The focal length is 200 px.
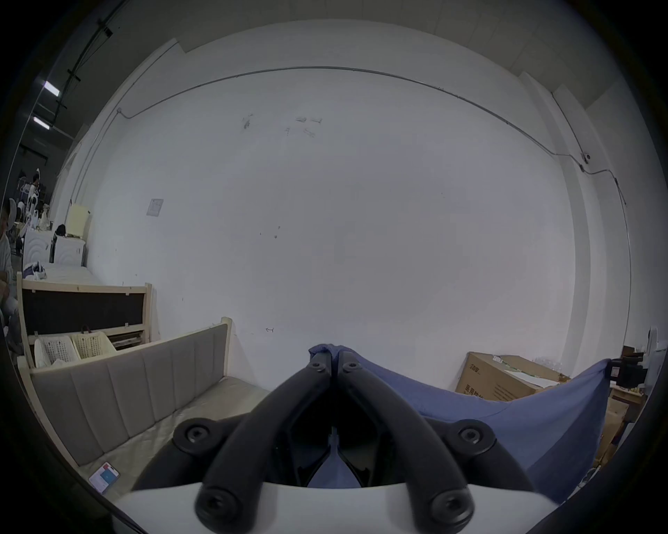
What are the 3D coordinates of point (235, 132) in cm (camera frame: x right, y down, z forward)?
(-81.2, -110.6, 123.7)

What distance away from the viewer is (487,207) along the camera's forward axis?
3.453 feet

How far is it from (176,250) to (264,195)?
824 mm

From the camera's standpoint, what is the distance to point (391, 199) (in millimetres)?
1105

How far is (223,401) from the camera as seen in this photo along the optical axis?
2.568ft

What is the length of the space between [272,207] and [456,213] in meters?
1.165

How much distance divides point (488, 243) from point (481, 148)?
79.6cm

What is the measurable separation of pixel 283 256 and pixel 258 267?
168mm

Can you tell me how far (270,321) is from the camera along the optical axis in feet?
3.602

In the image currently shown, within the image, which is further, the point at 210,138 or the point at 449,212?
the point at 210,138

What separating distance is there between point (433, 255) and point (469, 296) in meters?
0.352

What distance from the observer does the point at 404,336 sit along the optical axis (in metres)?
1.044

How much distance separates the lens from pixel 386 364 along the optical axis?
1037 mm

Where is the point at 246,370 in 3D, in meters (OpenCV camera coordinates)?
(-0.562, 0.659, 1.078)

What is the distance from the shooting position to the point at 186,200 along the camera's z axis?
3.980ft

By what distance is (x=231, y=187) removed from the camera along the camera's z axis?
1188mm

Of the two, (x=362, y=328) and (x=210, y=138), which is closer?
(x=362, y=328)

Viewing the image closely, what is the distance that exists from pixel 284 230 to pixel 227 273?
46.3 cm

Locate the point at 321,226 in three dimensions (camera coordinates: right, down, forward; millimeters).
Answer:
(-76, -236, 1121)

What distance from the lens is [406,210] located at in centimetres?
109.3
